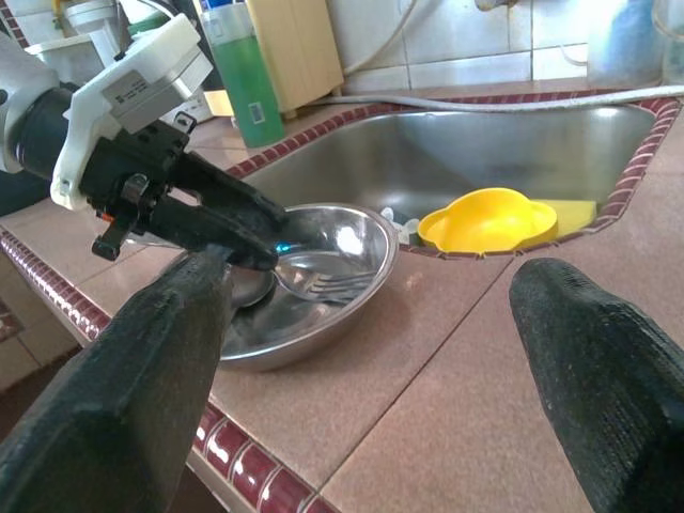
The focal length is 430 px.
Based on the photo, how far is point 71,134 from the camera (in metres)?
0.196

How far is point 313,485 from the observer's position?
152mm

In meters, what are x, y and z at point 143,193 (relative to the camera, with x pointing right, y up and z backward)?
(-0.102, 0.029, -0.220)

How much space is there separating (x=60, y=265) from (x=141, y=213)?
9.28 inches

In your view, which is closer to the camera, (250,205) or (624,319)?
(624,319)

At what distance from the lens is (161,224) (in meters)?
0.226

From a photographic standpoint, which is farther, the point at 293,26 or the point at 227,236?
the point at 293,26

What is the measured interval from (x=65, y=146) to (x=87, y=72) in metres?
0.748

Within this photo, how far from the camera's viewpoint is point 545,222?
1.420 ft

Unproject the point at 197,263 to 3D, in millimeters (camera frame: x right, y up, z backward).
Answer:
(-30, -3, -90)

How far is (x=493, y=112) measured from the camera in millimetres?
527

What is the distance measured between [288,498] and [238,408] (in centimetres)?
5.2

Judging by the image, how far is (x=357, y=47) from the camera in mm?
723

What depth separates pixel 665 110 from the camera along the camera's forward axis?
1.240 ft

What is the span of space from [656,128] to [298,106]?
1.548 feet

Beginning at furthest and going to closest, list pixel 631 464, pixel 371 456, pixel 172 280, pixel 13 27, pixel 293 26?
pixel 13 27
pixel 293 26
pixel 371 456
pixel 172 280
pixel 631 464

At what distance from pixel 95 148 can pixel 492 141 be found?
47.1 centimetres

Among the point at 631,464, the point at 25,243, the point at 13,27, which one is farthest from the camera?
the point at 13,27

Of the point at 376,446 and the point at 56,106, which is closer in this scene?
the point at 376,446

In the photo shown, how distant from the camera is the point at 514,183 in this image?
0.558 meters

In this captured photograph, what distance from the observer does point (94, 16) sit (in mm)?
902

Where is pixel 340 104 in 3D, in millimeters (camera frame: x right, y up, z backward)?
(-3, 242, -715)

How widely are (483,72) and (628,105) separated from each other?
0.229 metres
